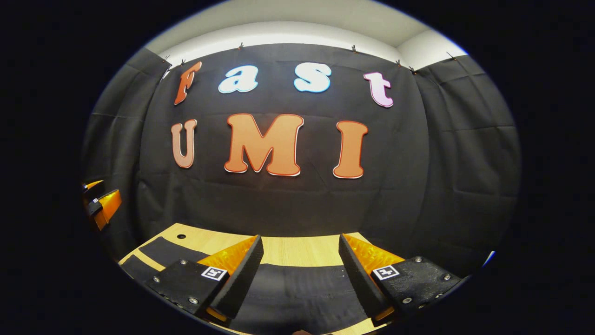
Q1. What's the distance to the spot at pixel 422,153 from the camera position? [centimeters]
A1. Estimated at 67.0 centimeters.

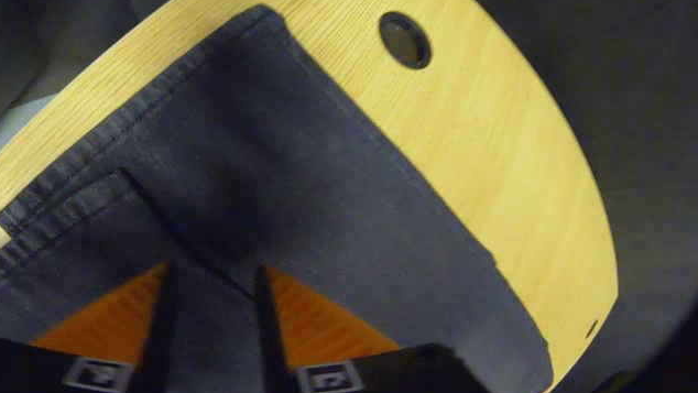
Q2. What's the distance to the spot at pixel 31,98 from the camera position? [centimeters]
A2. Estimated at 64.3 centimeters.

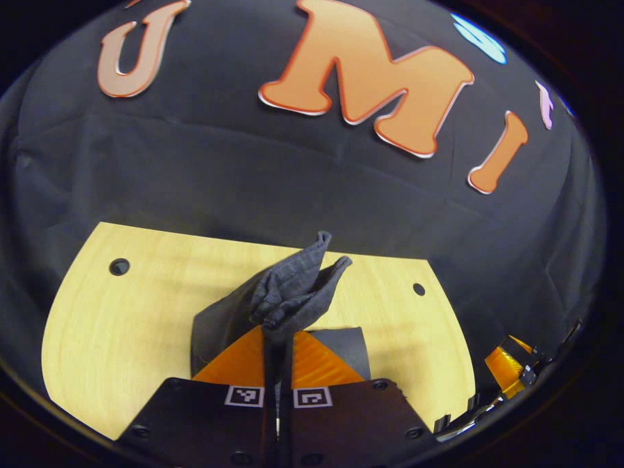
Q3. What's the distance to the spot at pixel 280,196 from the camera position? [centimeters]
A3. Estimated at 42.1 centimeters.

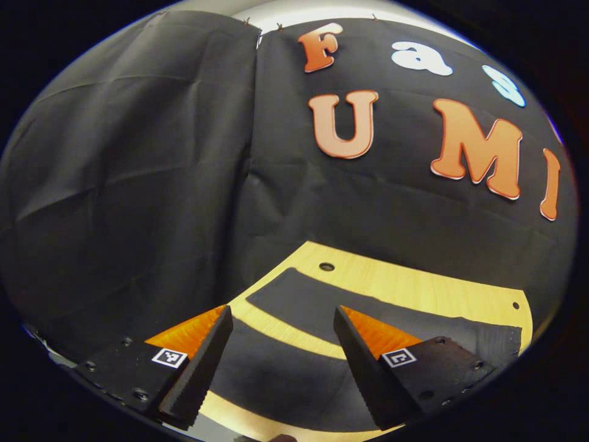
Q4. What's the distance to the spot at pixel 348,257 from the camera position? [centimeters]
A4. Estimated at 69.9 centimeters.

